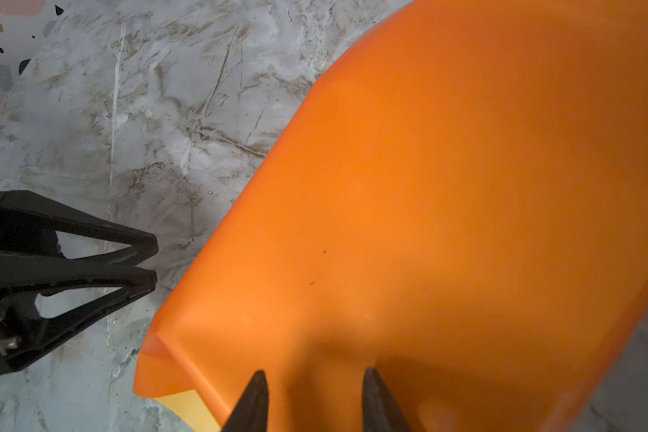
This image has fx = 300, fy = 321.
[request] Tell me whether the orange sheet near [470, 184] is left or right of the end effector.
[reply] Right.
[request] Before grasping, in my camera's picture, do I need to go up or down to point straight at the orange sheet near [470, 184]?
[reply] Up.
